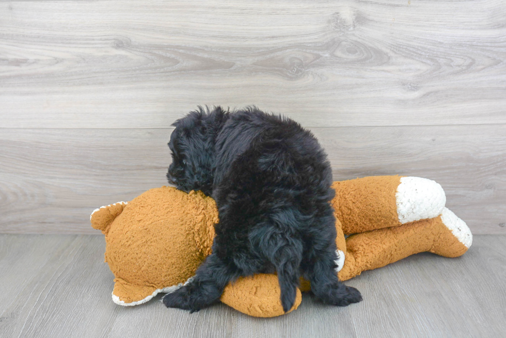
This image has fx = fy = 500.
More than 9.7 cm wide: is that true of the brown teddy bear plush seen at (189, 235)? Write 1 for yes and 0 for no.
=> 1
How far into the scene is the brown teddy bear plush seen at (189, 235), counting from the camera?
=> Maybe 78.3 cm.
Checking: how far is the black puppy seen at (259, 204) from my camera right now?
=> Depth: 72.1 cm.
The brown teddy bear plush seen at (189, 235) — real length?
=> 58.5 cm.
